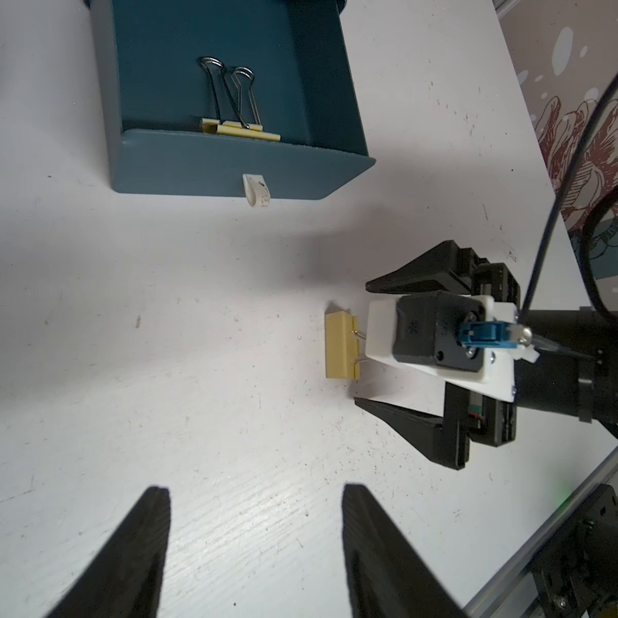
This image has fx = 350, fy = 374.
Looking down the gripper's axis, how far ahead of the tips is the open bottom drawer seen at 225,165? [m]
Around 0.178 m
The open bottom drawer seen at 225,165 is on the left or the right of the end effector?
Left
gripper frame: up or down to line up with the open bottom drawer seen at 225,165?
Up
